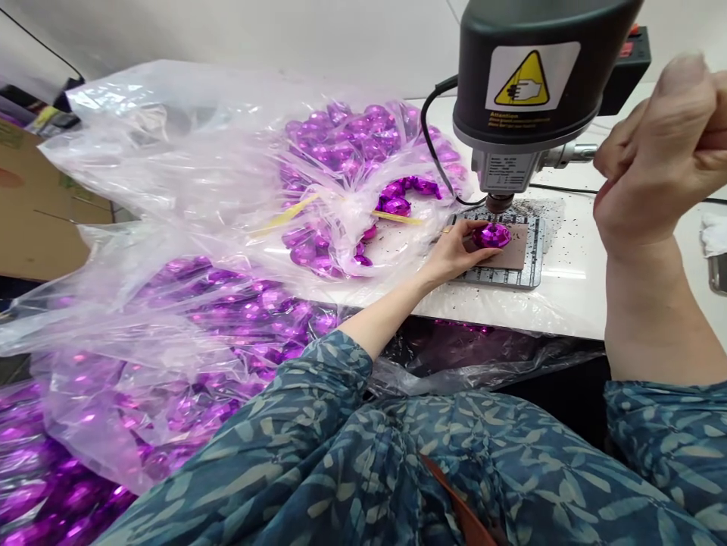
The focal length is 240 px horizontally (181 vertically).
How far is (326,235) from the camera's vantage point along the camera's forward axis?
43.2 centimetres

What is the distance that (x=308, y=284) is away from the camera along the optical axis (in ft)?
1.592

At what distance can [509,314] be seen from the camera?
0.334 metres

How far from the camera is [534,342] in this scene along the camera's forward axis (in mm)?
419

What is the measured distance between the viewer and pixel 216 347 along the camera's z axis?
386 millimetres

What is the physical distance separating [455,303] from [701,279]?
1.242 feet

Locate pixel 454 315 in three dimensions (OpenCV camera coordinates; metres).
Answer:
(0.148, 0.093, 0.371)

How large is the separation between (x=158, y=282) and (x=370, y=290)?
373 mm

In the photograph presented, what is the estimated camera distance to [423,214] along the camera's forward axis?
1.542 feet

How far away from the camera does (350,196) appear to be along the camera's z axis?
0.436 meters

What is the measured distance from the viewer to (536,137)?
0.411 feet

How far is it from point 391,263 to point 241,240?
226mm

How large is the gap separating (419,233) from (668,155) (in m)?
0.330

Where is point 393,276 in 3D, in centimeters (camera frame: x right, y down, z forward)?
(5.1, 0.9, 40.6)

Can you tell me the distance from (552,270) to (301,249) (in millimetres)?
444

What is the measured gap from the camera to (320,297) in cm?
48.2

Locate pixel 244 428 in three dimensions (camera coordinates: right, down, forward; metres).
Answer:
(-0.091, 0.167, 0.221)
